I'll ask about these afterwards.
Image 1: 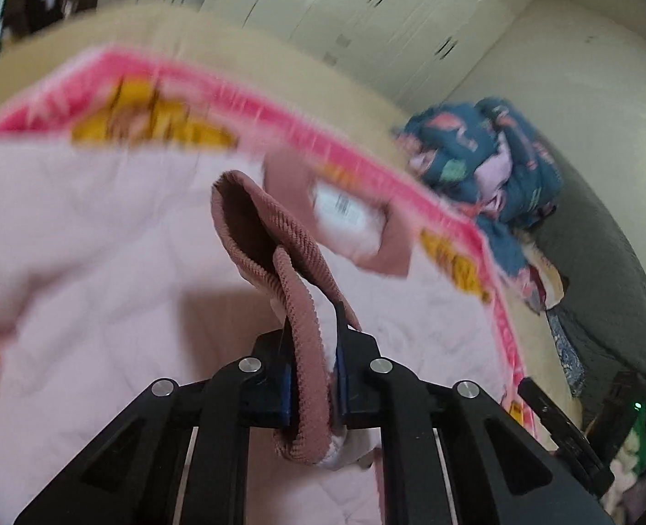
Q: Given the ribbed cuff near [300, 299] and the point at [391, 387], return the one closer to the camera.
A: point at [391, 387]
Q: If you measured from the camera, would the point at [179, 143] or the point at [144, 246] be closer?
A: point at [144, 246]
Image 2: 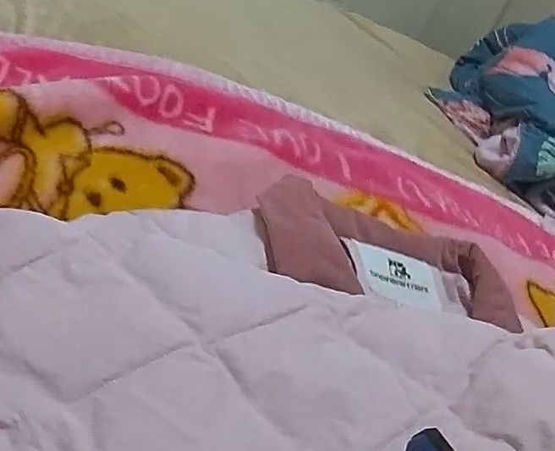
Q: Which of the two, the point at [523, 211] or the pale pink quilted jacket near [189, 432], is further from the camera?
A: point at [523, 211]
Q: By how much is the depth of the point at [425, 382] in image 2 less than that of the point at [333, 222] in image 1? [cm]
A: 10.9
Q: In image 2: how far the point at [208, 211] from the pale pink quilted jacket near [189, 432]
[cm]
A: 24.0
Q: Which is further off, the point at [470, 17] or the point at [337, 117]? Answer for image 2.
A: point at [470, 17]
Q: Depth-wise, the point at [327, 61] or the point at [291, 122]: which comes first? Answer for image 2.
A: point at [291, 122]
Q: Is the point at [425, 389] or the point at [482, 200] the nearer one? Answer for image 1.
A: point at [425, 389]
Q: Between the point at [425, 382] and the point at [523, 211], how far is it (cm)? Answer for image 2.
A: 59.5
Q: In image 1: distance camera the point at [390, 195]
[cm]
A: 55.0
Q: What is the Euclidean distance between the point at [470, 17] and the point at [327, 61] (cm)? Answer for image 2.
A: 209.3
